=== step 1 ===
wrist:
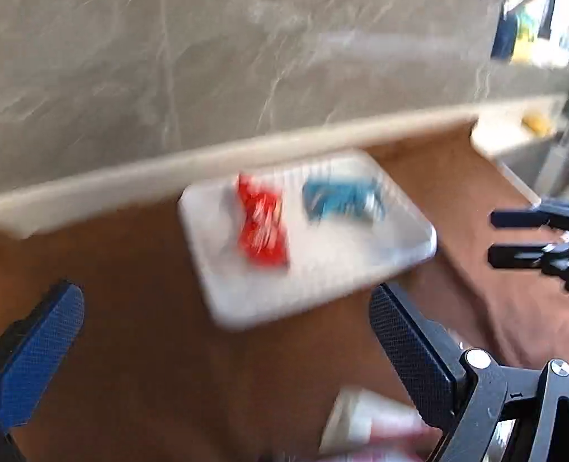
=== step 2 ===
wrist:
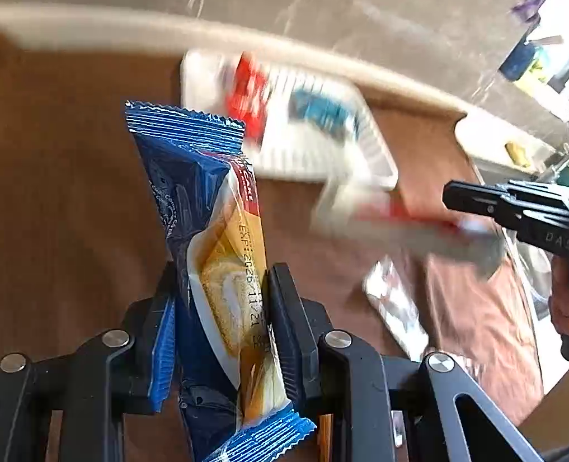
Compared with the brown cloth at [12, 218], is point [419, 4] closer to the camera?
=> No
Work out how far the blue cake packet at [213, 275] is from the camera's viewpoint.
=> 9.6 cm
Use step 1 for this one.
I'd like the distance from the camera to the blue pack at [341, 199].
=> 48.0 cm
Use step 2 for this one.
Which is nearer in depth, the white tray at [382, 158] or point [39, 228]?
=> Point [39, 228]
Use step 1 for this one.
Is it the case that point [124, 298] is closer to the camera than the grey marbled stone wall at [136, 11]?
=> No
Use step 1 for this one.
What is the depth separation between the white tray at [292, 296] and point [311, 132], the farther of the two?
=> 13.1 cm
